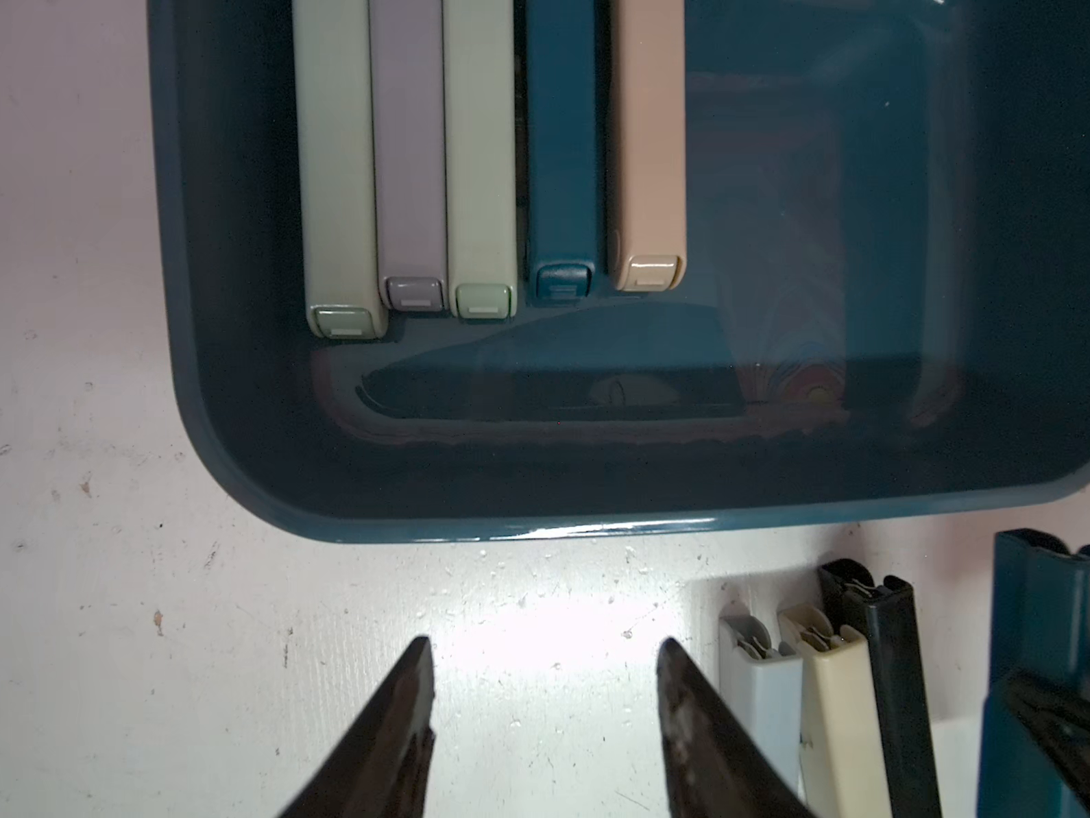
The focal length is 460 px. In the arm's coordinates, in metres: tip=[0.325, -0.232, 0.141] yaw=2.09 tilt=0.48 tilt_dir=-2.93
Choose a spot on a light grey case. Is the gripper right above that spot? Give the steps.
Light grey case: at (759, 684)
Spot straight below the gripper: (497, 516)
Error right in the image ≈ 0.113 m
Error up in the image ≈ -0.067 m
Image right, in the arm's axes = (cos(yaw), sin(yaw)) = (cos(2.09), sin(2.09)) = (-0.496, 0.868)
Image up, in the arm's axes = (-sin(yaw), cos(yaw)) = (-0.868, -0.496)
Move = error right · image right + error up · image up = 0.113 · (-0.496, 0.868) + (-0.067) · (-0.868, -0.496) = (0.002, 0.131) m
Target = tip + move = (0.325, -0.232) + (0.002, 0.131) = (0.327, -0.101) m
Length of the move = √(0.002² + 0.131²) = 0.131 m
Lined up (within 0.02 m)? 0.131 ≥ 0.02, so no
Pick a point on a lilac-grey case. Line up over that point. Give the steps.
Lilac-grey case: at (410, 142)
Spot straight below the gripper: (497, 516)
Error right in the image ≈ -0.035 m
Error up in the image ≈ 0.147 m
Image right, in the arm's axes = (cos(yaw), sin(yaw)) = (cos(2.09), sin(2.09)) = (-0.496, 0.868)
Image up, in the arm's axes = (-sin(yaw), cos(yaw)) = (-0.868, -0.496)
Move = error right · image right + error up · image up = -0.035 · (-0.496, 0.868) + 0.147 · (-0.868, -0.496) = (-0.110, -0.103) m
Target = tip + move = (0.325, -0.232) + (-0.110, -0.103) = (0.215, -0.335) m
Length of the move = √((-0.110)² + (-0.103)²) = 0.151 m
Lined up before moving (within 0.02 m)? 0.151 ≥ 0.02, so no
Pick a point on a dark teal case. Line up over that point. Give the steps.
Dark teal case: at (1047, 642)
Spot straight below the gripper: (497, 516)
Error right in the image ≈ 0.218 m
Error up in the image ≈ -0.043 m
Image right, in the arm's axes = (cos(yaw), sin(yaw)) = (cos(2.09), sin(2.09)) = (-0.496, 0.868)
Image up, in the arm's axes = (-sin(yaw), cos(yaw)) = (-0.868, -0.496)
Move = error right · image right + error up · image up = 0.218 · (-0.496, 0.868) + (-0.043) · (-0.868, -0.496) = (-0.071, 0.211) m
Target = tip + move = (0.325, -0.232) + (-0.071, 0.211) = (0.254, -0.021) m
Length of the move = √((-0.071)² + 0.211²) = 0.223 m
Lined up before moving (within 0.02 m)? 0.223 ≥ 0.02, so no
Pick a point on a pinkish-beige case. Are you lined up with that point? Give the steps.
Pinkish-beige case: at (650, 142)
Spot straight below the gripper: (497, 516)
Error right in the image ≈ 0.061 m
Error up in the image ≈ 0.149 m
Image right, in the arm's axes = (cos(yaw), sin(yaw)) = (cos(2.09), sin(2.09)) = (-0.496, 0.868)
Image up, in the arm's axes = (-sin(yaw), cos(yaw)) = (-0.868, -0.496)
Move = error right · image right + error up · image up = 0.061 · (-0.496, 0.868) + 0.149 · (-0.868, -0.496) = (-0.160, -0.021) m
Target = tip + move = (0.325, -0.232) + (-0.160, -0.021) = (0.165, -0.253) m
Length of the move = √((-0.160)² + (-0.021)²) = 0.161 m
Lined up (within 0.02 m)? 0.161 ≥ 0.02, so no
